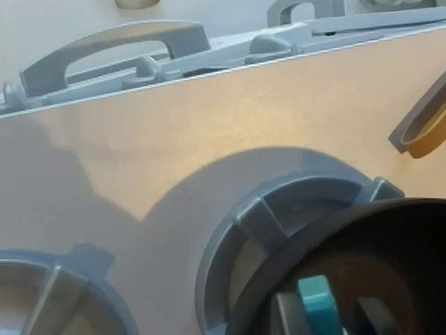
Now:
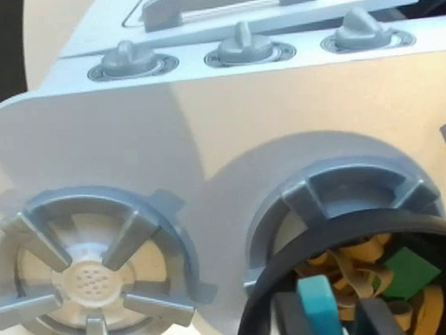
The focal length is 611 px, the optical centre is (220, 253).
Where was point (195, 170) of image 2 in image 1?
[122, 213]
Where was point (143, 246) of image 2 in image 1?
[67, 325]
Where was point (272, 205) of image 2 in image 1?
[223, 238]
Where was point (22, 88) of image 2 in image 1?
out of view
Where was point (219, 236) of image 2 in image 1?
[161, 297]
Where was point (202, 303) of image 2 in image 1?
out of view
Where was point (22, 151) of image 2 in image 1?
out of view
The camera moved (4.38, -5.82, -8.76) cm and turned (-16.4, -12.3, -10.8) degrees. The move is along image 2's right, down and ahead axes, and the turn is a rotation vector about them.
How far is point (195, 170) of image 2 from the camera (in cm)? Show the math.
Same point in image 1: (122, 213)
Lens distortion: small
With the camera's turn undone = (122, 213) rotated by (16.4, 12.3, 10.8) degrees = (279, 24)
Shift in y = 24 - 170 = -146 px
Pixels from centre = 24 - 253 = -229 px
Depth = (focal length · move down - pixels from centre · move ahead) / shift = (611 · (-5.82) - (-229) · (-8.76)) / (-146) = (-3556.02 - 2006.04) / (-146) = -5562.06 / (-146) = 38.1 cm
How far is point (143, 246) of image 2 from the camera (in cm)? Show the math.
Same point in image 1: (67, 325)
Lens distortion: small
With the camera's turn undone = (67, 325) rotated by (16.4, 12.3, 10.8) degrees = (206, 132)
Shift in y = 132 - 246 = -114 px
Pixels from centre = 132 - 253 = -121 px
Depth = (focal length · move down - pixels from centre · move ahead) / shift = (611 · (-5.82) - (-121) · (-8.76)) / (-114) = (-3556.02 - 1059.96) / (-114) = -4615.98 / (-114) = 40.5 cm
